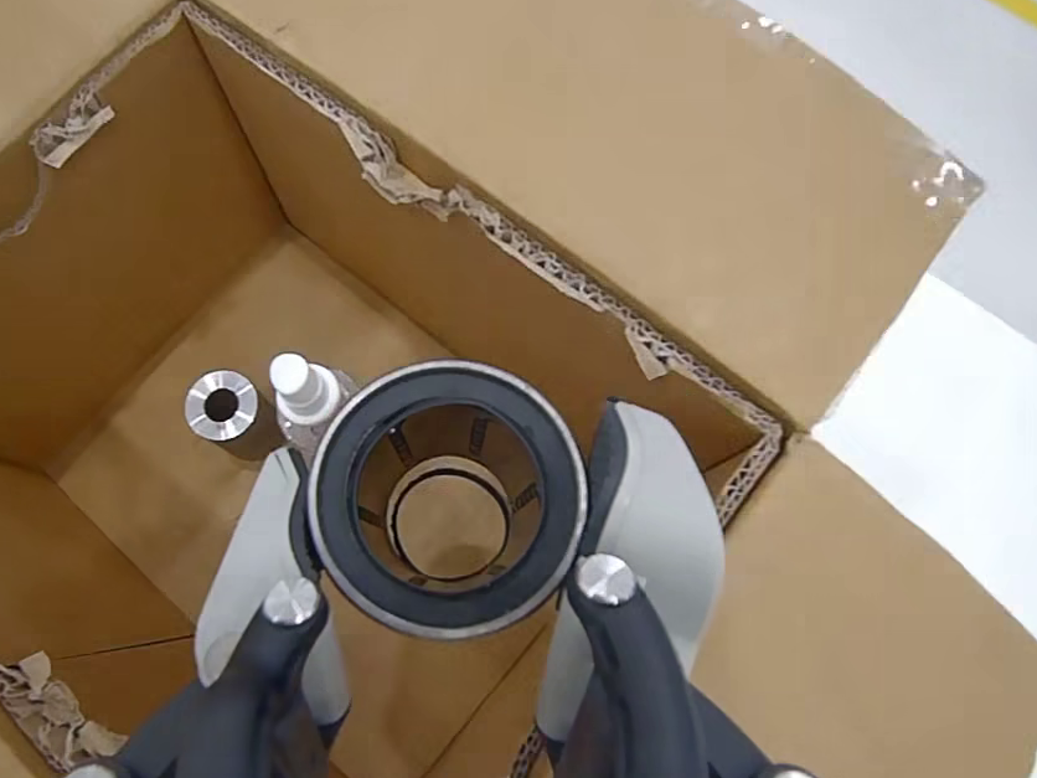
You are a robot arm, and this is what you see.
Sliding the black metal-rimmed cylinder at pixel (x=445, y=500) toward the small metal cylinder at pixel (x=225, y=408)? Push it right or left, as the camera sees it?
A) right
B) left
B
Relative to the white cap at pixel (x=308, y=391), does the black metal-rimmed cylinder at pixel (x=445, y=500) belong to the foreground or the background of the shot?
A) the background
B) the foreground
A
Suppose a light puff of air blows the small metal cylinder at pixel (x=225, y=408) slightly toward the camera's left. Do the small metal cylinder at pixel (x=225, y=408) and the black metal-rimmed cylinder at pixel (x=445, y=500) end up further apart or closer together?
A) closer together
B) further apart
B
